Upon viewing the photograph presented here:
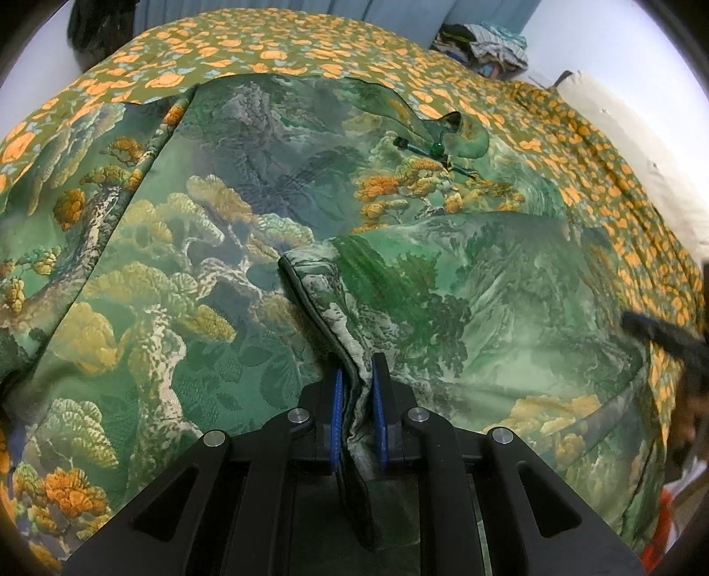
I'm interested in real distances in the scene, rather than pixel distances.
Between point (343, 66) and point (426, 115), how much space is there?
0.166 m

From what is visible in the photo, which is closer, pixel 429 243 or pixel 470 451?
pixel 470 451

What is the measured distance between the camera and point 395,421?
2.81 inches

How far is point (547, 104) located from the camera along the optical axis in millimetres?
779

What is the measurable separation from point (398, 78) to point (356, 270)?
450mm

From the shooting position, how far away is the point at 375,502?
0.232ft

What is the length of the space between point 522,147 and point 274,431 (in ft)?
2.101

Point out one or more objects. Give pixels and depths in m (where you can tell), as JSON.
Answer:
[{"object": "beaded clasp", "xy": [437, 148], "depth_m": 0.166}, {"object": "green brocade garment", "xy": [248, 247]}]

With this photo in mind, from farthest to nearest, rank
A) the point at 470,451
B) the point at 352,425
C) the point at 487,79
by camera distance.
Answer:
the point at 487,79 → the point at 352,425 → the point at 470,451

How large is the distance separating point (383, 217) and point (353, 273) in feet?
0.128

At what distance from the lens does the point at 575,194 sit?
447 millimetres

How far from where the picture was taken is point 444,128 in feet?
0.702

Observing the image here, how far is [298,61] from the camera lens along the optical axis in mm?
295

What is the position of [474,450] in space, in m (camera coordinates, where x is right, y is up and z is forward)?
(0.034, -0.043, 0.061)

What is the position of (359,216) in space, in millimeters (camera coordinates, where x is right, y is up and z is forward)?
(4, 37, 126)

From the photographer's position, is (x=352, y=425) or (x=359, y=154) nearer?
(x=352, y=425)

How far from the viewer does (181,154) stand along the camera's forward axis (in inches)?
3.79

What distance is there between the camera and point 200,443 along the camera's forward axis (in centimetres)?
5.8
